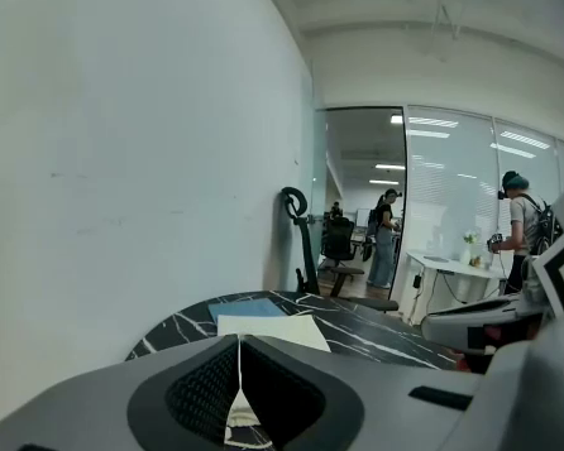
> Quick sanity check: pixel [334, 360] more than 0.17 meters out from the camera?
no
> Quick sanity check: pixel [321, 128] more than 1.2 meters out from the camera?
yes
> Quick sanity check: pixel [84, 267] more than 0.1 meters out from the camera?
yes
> Quick sanity check: pixel [118, 108] more than 0.2 meters out from the camera?
yes
> Quick sanity check: pixel [380, 310] more than 0.41 meters out from the camera?
yes
